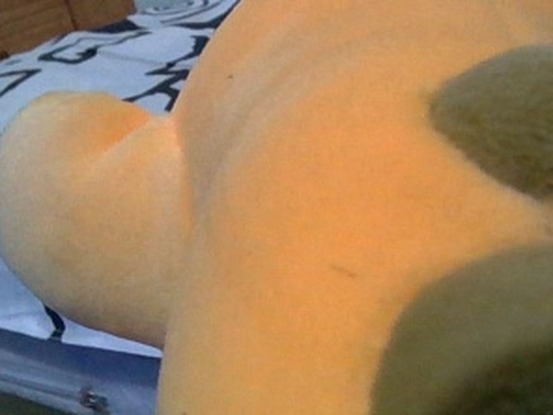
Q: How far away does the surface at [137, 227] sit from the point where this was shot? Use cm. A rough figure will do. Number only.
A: 12
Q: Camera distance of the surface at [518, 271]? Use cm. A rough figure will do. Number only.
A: 7
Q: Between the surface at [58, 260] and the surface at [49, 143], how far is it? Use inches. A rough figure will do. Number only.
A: 1
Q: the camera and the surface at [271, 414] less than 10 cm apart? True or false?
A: true
